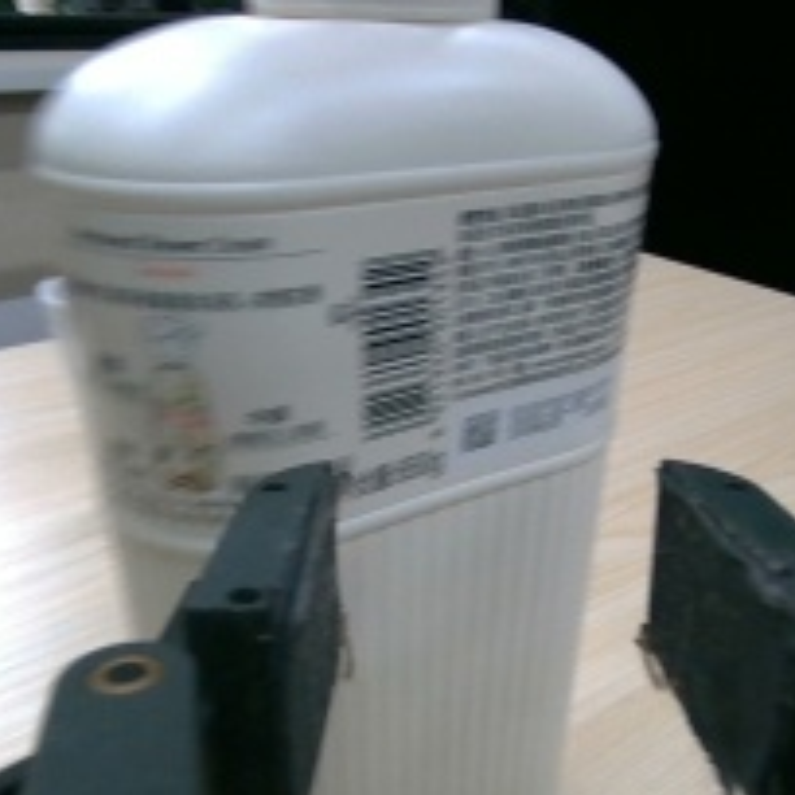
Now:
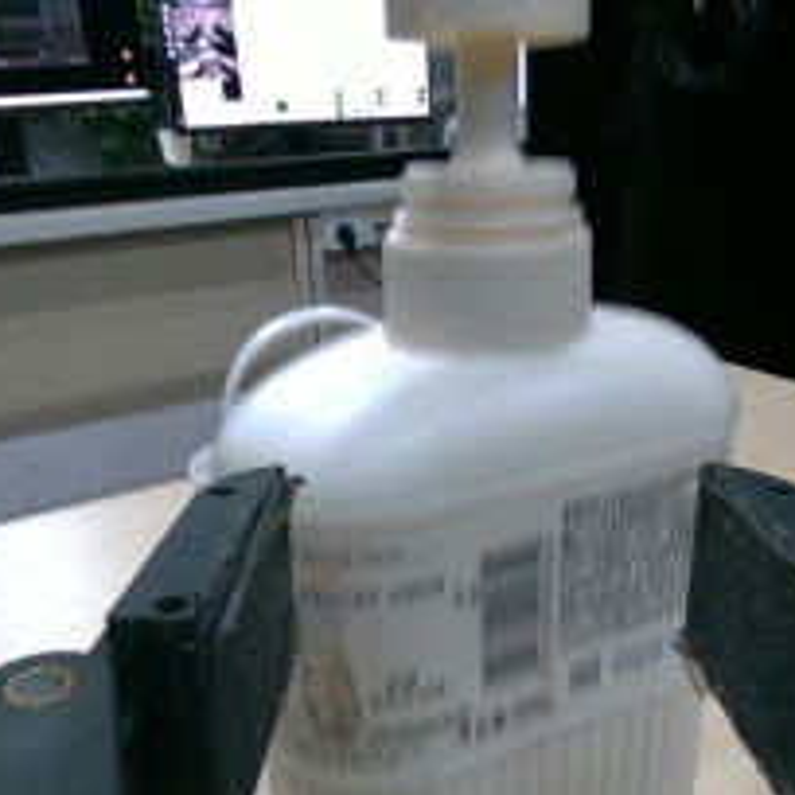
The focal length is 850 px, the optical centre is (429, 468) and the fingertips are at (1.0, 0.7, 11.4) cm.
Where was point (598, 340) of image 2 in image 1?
[500, 30]
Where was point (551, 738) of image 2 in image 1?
[440, 508]
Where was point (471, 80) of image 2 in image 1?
out of view
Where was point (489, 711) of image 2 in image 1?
[369, 464]
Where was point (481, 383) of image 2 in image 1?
[365, 51]
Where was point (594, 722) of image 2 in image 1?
[488, 493]
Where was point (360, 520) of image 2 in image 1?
[215, 201]
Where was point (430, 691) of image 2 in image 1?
[300, 431]
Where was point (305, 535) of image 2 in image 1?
[151, 224]
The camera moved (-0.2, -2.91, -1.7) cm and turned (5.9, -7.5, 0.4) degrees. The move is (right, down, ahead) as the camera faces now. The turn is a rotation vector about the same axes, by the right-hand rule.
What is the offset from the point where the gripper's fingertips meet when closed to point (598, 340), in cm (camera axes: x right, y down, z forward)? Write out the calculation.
Match in image 1: (500, 30)
Lens distortion: small
Corrected for the turn = (500, 30) rotated by (-5.9, 7.5, -0.4) degrees = (605, 128)
Parallax in y = 128 - 340 = -212 px
Pixels from centre = 128 - 468 = -340 px
Depth = (focal length * move down - pixels from centre * move ahead) / parallax = (850 * (-2.91) - (-340) * (-1.7)) / (-212) = (-2473.5 - 578) / (-212) = -3051.5 / (-212) = 14.4 cm
Right of the camera = (x - centre x) * depth / focal length = (598 - 429) * 14.4 / 850 = 2.9 cm
Down from the camera = (y - centre y) * depth / focal length = (340 - 468) * 14.4 / 850 = -2.2 cm
Offset = (right, down, depth) - fingertips = (2.9, -2.2, 14.4) - (1.0, 0.7, 11.4) = (1.9, -2.9, 3.0) cm
Would closing now pinch that exact spot? no
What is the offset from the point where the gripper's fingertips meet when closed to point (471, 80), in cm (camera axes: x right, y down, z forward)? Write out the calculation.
Match in image 1: out of view, so can't triangulate
Estimated depth ≈ 12.9 cm
Right of the camera = (x - centre x) * depth / focal length = (471 - 429) * 12.9 / 850 = 0.6 cm
Down from the camera = (y - centre y) * depth / focal length = (80 - 468) * 12.9 / 850 = -5.9 cm
Offset = (right, down, depth) - fingertips = (0.6, -5.9, 12.9) - (1.0, 0.7, 11.4) = (-0.4, -6.6, 1.5) cm
Would closing now pinch that exact spot? no
